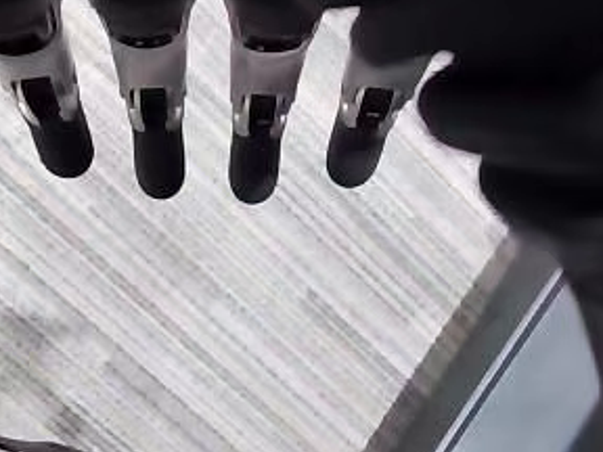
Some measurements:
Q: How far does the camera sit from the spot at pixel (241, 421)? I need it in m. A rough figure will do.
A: About 0.59 meters from the camera.
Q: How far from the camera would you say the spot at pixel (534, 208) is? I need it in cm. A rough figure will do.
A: Around 8 centimeters.
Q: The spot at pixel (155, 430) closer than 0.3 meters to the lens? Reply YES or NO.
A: NO.
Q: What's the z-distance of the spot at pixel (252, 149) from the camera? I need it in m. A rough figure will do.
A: Roughly 0.17 meters.
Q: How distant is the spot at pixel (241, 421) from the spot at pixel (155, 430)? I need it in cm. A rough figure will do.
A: Looks like 8 centimeters.
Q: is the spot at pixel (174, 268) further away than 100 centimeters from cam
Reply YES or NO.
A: NO.
